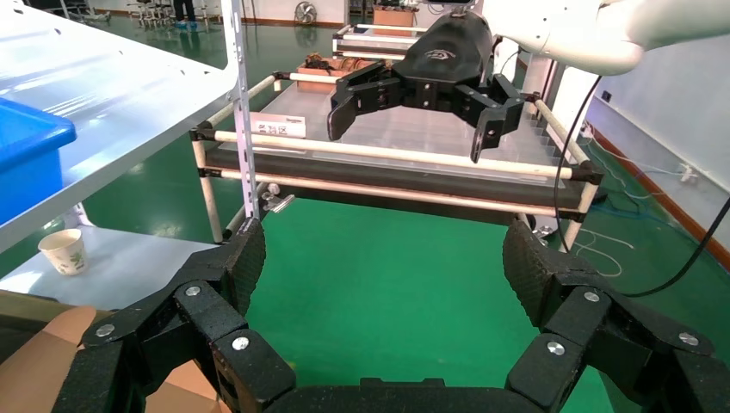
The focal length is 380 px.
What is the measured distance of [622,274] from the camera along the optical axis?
2.081m

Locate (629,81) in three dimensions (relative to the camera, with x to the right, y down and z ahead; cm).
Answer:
(236.5, -116.5, 332.5)

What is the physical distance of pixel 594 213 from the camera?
257.4 centimetres

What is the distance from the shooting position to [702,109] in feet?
8.210

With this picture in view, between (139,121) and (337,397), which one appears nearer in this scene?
(337,397)

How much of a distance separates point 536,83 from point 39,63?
183.3 centimetres

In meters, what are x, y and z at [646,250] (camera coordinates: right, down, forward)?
(1.716, 0.244, 2.273)

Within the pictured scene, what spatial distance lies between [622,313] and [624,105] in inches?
161.22

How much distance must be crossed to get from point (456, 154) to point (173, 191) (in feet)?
6.694

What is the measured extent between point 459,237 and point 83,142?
662 millimetres

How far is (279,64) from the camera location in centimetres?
394.9

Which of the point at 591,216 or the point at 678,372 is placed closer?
the point at 678,372

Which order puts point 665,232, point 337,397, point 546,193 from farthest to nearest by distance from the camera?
1. point 665,232
2. point 546,193
3. point 337,397

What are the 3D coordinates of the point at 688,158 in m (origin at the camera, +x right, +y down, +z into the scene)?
(2.232, -0.363, 2.568)

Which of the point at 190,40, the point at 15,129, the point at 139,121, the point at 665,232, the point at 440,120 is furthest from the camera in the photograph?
the point at 190,40

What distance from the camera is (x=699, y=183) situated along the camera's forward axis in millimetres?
2441

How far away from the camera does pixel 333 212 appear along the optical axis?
0.860 m

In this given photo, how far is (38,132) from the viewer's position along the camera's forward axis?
0.317 meters

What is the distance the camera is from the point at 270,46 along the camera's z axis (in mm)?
4631

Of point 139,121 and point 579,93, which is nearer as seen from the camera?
point 139,121

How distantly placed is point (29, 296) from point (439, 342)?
0.967 meters

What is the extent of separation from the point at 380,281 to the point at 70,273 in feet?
2.811

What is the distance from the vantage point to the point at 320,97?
1596 mm
